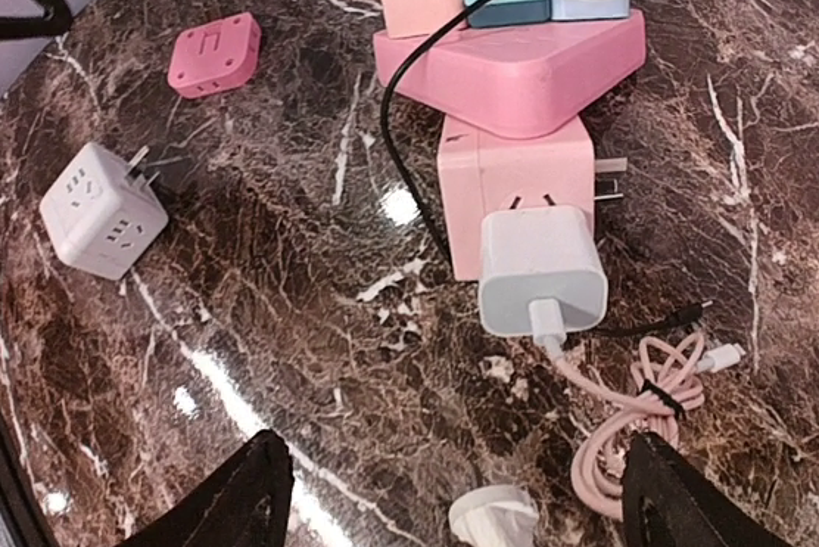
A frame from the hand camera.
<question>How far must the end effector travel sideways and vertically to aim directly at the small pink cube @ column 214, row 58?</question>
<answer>left 6.5 inches, then up 1.8 inches</answer>
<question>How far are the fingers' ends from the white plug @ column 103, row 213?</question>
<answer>approximately 9.6 inches</answer>
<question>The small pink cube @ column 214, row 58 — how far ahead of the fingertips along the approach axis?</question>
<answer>approximately 9.9 inches</answer>
